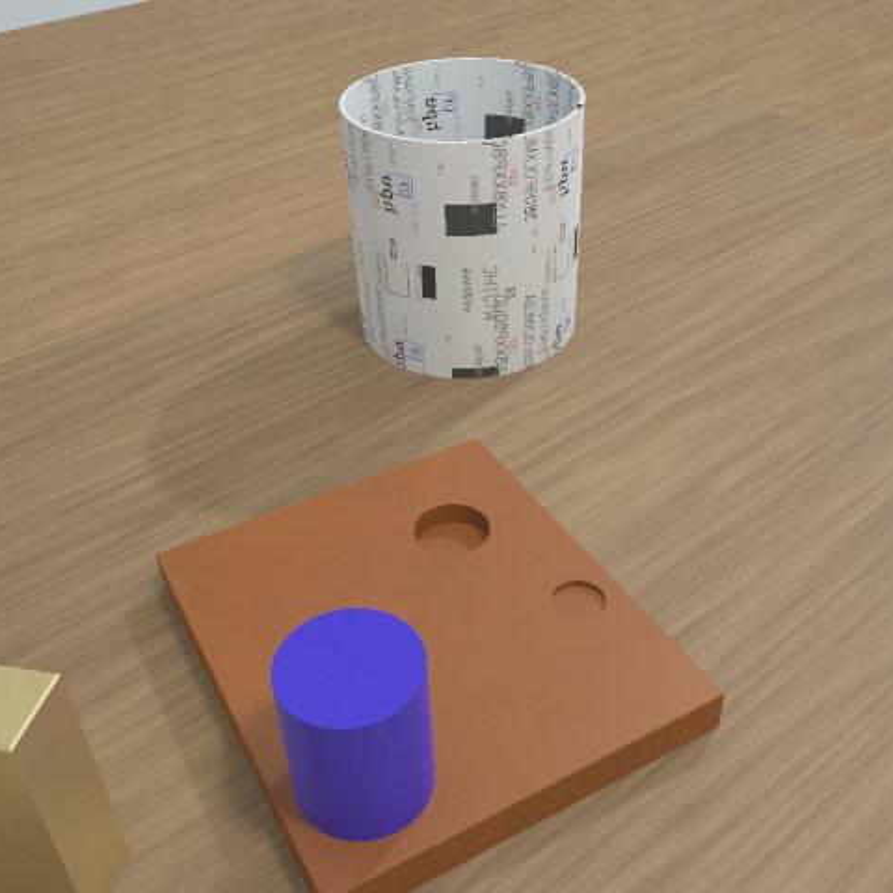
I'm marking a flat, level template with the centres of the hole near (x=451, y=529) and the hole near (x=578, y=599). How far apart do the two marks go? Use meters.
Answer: about 0.07 metres
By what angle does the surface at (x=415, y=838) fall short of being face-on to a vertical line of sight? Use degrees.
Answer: about 0 deg
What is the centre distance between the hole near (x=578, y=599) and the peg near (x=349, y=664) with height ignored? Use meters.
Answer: about 0.11 metres
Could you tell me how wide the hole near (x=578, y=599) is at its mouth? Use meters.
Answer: about 0.02 metres
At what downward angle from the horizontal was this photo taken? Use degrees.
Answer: about 37 deg
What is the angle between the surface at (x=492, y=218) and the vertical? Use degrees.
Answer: about 0 deg
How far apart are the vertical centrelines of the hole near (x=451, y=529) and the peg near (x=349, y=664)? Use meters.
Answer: about 0.13 metres
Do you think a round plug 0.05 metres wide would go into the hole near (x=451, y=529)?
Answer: no
